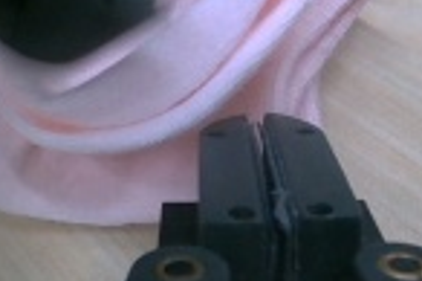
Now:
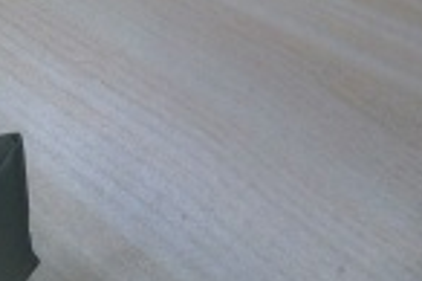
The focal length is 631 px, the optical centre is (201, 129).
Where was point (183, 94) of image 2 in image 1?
out of view
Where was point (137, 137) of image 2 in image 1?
out of view
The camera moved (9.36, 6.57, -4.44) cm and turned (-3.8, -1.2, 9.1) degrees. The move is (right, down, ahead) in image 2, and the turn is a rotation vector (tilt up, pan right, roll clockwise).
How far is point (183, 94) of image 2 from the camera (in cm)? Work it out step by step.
Same point in image 1: out of view, so can't triangulate
Depth: about 12.9 cm
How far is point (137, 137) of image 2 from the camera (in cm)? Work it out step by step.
Same point in image 1: out of view, so can't triangulate
Depth: about 12.5 cm
